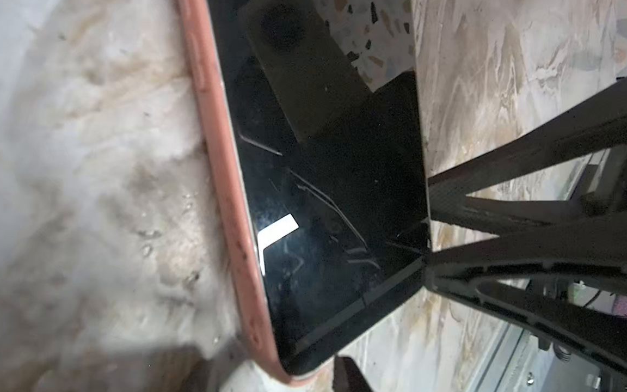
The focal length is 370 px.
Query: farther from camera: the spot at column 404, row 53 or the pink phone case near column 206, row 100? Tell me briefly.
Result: The farther one is the spot at column 404, row 53.
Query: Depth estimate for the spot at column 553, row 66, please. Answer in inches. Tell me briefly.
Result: 11.6 inches, roughly.
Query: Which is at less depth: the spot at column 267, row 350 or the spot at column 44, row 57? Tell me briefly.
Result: The spot at column 44, row 57 is in front.
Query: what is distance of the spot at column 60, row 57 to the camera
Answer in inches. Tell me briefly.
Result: Close to 2.5 inches.
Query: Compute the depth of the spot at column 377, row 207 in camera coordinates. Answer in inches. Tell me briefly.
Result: Maybe 4.6 inches.
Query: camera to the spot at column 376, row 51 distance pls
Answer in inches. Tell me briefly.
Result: About 4.4 inches.
